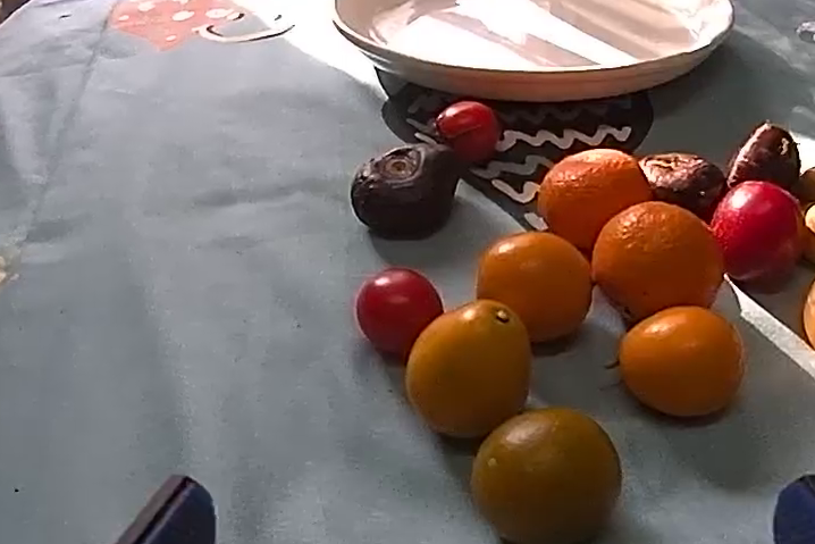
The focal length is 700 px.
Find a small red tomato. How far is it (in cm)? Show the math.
Position in the image: (393, 306)
Endpoints: (368, 341), (421, 274)
Apparent size = √((421 - 368)² + (341 - 274)²) = 85 px
True size ≈ 2.9 cm
Distance from the camera = focal length × true size / apparent size = 700 × 2.9 / 85 = 23.9 cm
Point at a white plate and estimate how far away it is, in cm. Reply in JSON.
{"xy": [557, 18], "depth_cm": 44.8}
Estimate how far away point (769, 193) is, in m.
0.250
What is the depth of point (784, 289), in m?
0.260
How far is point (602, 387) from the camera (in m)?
0.226
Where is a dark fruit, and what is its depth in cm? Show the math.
Position in the image: (400, 187)
Endpoints: (351, 191), (454, 191)
Apparent size = 454 - 351 = 103 px
True size ≈ 4.3 cm
Distance from the camera = focal length × true size / apparent size = 700 × 4.3 / 103 = 29.2 cm
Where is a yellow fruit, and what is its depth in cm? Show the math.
Position in the image: (469, 362)
Endpoints: (416, 408), (525, 330)
Apparent size = √((525 - 416)² + (408 - 330)²) = 134 px
True size ≈ 3.9 cm
Distance from the camera = focal length × true size / apparent size = 700 × 3.9 / 134 = 20.4 cm
